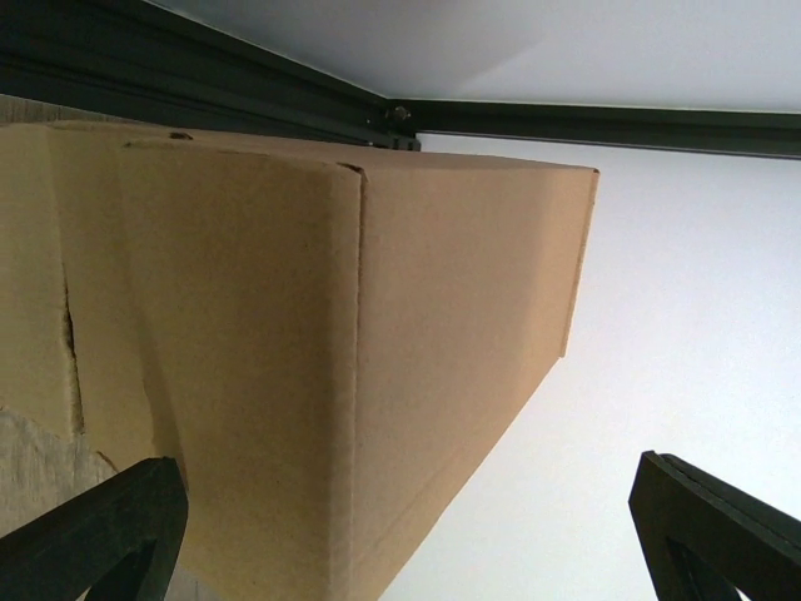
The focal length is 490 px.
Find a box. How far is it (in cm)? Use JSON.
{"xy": [321, 324], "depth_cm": 7.3}
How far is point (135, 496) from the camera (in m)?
0.080
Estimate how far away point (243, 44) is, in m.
0.331
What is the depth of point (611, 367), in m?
0.474
